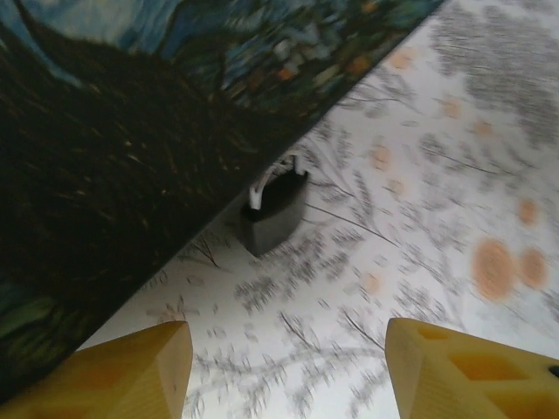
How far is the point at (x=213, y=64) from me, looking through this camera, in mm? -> 70 mm.
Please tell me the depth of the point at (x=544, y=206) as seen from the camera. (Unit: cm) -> 24.2 cm.
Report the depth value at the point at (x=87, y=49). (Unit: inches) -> 2.4 in.
